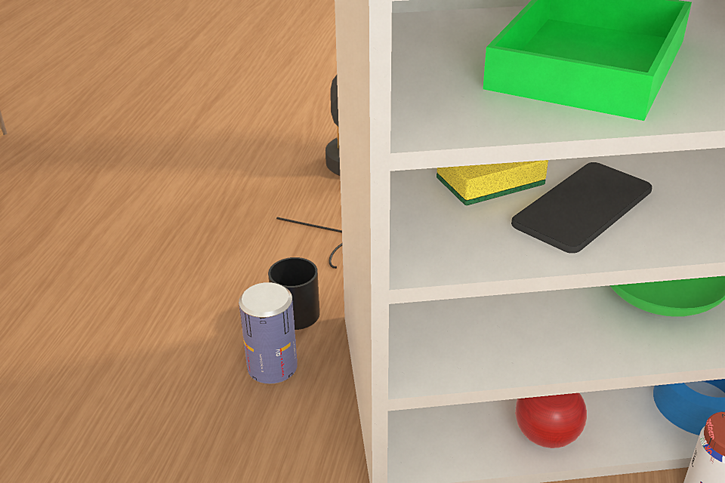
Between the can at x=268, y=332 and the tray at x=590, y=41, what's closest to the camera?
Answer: the tray
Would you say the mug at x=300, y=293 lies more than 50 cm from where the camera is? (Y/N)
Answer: Y
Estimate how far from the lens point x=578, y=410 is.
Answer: about 92.8 cm
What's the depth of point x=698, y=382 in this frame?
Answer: about 104.7 cm
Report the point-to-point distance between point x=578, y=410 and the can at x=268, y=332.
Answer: about 37.6 cm
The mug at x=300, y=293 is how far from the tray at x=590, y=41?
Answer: about 50.4 cm
